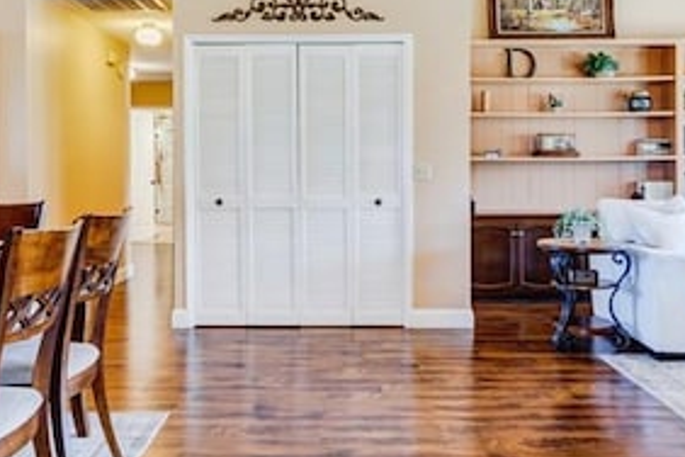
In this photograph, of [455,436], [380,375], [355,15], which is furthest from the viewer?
[355,15]

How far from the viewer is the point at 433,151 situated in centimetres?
544

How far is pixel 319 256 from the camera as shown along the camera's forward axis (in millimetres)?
5544

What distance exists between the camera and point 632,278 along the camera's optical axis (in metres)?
4.86

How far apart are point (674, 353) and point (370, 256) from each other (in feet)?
6.79

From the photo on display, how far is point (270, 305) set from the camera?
5589 mm

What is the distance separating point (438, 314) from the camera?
5.56 metres

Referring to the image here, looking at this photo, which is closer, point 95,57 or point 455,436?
point 455,436

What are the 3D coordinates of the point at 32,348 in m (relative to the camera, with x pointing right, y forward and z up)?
(-1.09, 2.81, -0.42)

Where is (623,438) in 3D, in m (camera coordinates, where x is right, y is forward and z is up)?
(1.18, 3.30, -0.87)

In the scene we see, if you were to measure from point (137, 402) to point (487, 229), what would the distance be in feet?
11.7

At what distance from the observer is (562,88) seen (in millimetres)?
6880

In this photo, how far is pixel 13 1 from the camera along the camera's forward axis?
5.36 meters

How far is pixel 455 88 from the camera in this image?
17.7ft

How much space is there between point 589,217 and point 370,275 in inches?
61.5

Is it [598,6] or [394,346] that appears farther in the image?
[598,6]

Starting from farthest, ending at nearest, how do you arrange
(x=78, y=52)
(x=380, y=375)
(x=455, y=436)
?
(x=78, y=52) > (x=380, y=375) > (x=455, y=436)

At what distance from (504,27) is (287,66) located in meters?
2.45

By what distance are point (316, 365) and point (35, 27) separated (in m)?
3.17

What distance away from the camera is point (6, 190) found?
5.47 metres

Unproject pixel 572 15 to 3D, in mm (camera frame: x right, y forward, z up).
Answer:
(2083, 6778, 1928)

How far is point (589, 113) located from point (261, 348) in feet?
12.2

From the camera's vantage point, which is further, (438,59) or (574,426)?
(438,59)
